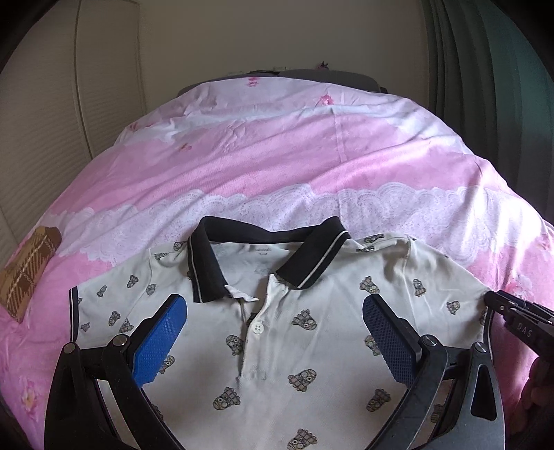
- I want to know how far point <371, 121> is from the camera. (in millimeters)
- 390 mm
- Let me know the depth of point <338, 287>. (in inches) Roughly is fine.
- 8 in
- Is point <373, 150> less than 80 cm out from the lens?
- yes
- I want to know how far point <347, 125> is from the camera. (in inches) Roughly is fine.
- 15 in
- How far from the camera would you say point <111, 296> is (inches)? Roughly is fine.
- 8 in
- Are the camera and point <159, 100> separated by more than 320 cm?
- no
